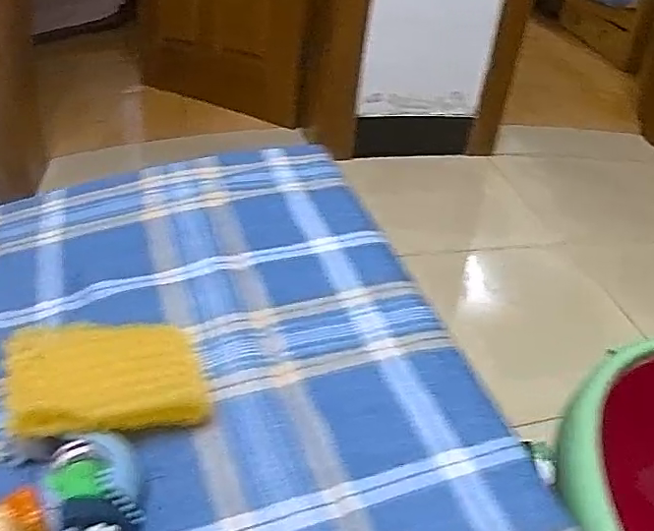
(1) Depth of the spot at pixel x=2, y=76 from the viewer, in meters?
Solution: Approximately 1.303 meters.
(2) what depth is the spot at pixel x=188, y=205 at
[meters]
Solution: Approximately 0.367 meters.
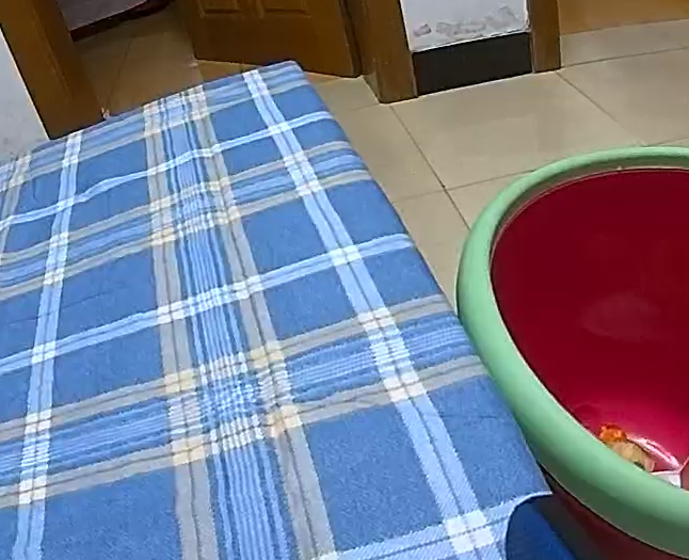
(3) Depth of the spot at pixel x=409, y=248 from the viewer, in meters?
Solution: Approximately 0.306 meters.
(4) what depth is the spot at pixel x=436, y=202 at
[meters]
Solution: Approximately 1.340 meters.
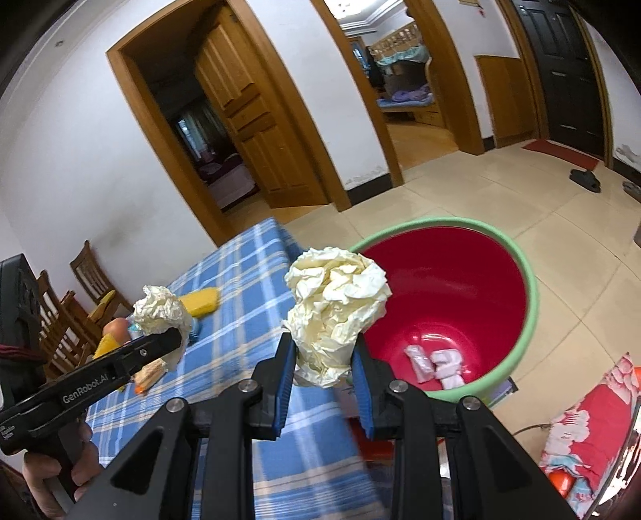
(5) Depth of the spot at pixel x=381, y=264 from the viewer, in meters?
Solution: Approximately 0.341 meters.
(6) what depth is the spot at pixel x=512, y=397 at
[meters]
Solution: Approximately 0.471 meters.
